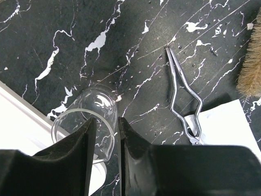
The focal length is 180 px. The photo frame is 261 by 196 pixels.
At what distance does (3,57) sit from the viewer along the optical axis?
0.650 ft

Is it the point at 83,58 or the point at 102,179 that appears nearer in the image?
the point at 83,58

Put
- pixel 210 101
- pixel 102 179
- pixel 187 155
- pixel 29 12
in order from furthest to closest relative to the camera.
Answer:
pixel 102 179 → pixel 210 101 → pixel 29 12 → pixel 187 155

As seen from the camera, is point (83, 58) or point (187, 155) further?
point (83, 58)

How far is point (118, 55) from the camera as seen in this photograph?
197 millimetres

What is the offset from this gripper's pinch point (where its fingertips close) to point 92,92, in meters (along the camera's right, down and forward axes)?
(-0.024, -0.026, 0.059)

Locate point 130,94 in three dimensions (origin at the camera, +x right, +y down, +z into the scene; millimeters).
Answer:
(0, -4, 212)

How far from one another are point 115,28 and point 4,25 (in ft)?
0.41

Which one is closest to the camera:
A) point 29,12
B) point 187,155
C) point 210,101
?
point 187,155

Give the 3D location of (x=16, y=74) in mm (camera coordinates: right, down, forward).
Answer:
(-140, -28, 205)

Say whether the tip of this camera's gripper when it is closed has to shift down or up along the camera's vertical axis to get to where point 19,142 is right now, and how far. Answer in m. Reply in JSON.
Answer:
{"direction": "down", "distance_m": 0.041}

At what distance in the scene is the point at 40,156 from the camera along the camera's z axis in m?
0.07

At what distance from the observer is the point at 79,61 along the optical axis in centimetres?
19.9

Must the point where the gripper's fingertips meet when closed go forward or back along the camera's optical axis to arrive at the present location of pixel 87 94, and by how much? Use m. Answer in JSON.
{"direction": "forward", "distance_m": 0.058}

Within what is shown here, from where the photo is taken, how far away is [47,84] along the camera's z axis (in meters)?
0.21

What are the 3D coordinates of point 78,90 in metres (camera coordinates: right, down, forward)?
(-0.064, -0.009, 0.211)

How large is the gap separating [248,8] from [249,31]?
2.1 cm

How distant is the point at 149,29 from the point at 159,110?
9.3 centimetres

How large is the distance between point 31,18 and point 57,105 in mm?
102

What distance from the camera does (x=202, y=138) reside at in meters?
0.23

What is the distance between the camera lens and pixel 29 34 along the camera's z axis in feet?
0.62

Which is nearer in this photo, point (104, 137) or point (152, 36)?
point (152, 36)

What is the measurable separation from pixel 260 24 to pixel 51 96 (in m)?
0.23

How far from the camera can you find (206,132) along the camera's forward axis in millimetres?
223

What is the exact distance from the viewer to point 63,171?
6.6 centimetres

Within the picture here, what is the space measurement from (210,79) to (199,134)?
0.221 feet

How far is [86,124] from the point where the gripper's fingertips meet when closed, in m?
0.02
